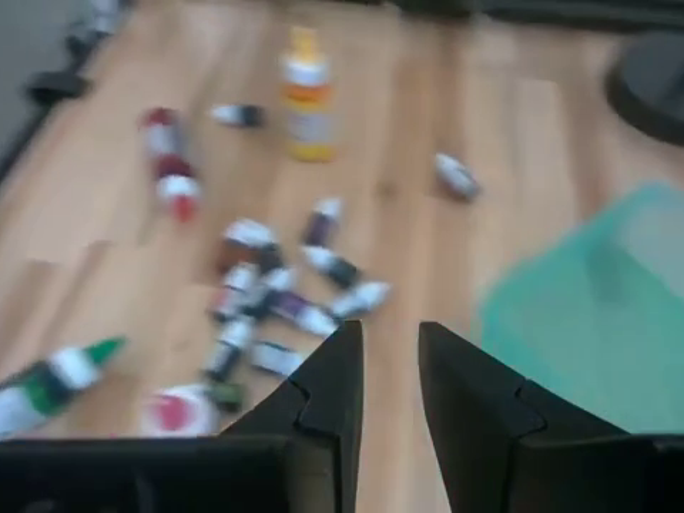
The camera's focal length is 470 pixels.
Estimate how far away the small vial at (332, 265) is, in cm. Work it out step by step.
Real span ≈ 4.6 cm
Edges: (309, 247), (355, 283)
Span in the image = √((355 − 309)² + (283 − 247)²) = 58 px
Depth = focal length × real span / span in the image = 470 × 4.6 / 58 = 37.3 cm
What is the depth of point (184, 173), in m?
0.373
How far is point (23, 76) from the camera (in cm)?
50.4
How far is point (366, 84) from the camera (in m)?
0.483
